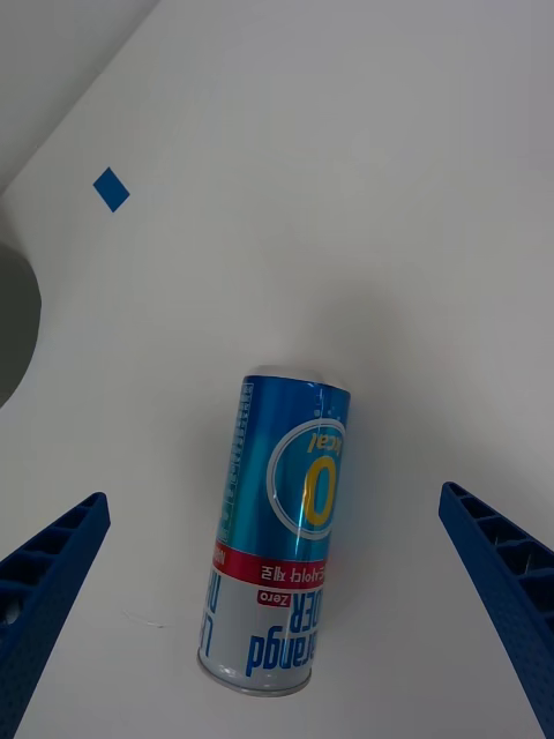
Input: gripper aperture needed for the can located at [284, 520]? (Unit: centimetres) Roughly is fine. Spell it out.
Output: Five centimetres
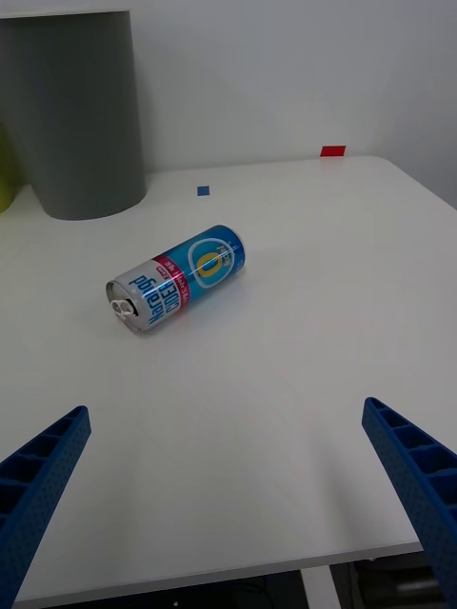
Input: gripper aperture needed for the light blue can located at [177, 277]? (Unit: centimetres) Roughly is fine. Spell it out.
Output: Five centimetres
